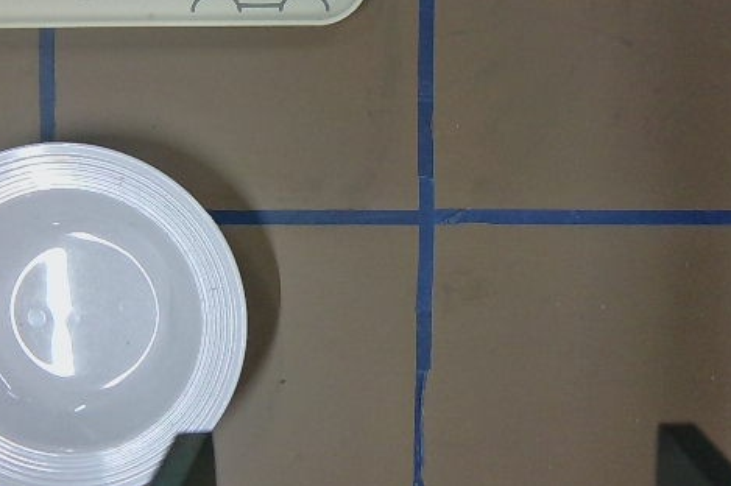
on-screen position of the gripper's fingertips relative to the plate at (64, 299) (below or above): below
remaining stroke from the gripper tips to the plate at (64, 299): 30 cm
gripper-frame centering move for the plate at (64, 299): 21 cm left, 5 cm down
